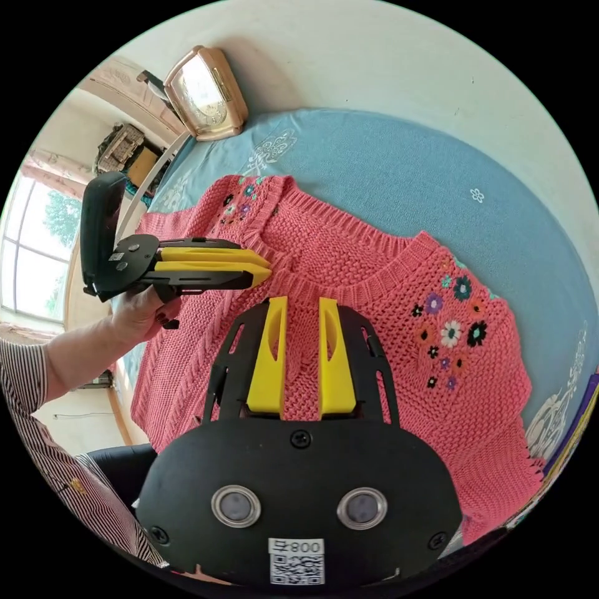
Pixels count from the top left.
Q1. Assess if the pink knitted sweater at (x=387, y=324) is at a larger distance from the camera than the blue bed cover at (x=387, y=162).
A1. no

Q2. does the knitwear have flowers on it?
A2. Yes, there are colourful flowers near both shoulders.

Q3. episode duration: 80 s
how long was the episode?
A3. The episode lasted 80 s.

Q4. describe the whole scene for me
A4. A knitted garment in coral pink with embroidered flowers is spread out on a blue cover. A black gripper with yellow jaws points at it from the bottom of the frame, and a person in a striped top holds a similar gripper on the left. A window and a gold-framed object are in the background.

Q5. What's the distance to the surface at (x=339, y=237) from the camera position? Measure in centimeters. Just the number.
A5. 19.2

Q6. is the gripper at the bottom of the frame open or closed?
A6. Open, with a gap between the jaws

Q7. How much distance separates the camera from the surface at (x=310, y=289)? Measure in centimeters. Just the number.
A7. 19.0

